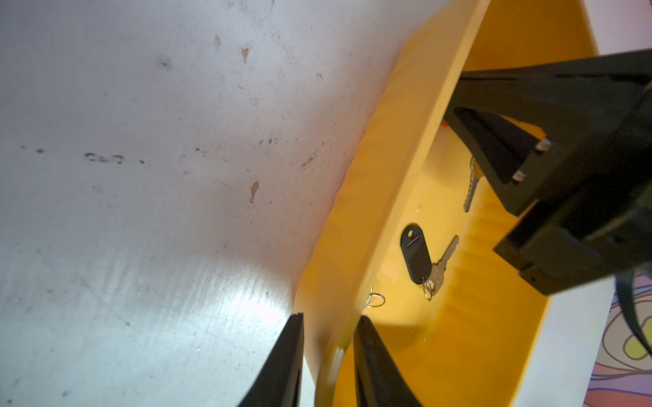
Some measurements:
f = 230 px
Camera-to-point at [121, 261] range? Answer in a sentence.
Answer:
The point at [121, 261] sits about 0.098 metres away.
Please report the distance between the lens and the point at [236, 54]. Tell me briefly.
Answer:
0.108 metres, roughly.
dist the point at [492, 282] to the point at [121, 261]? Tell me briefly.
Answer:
Somewhere around 0.247 metres.
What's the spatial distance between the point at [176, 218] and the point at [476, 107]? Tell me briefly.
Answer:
roughly 0.165 metres
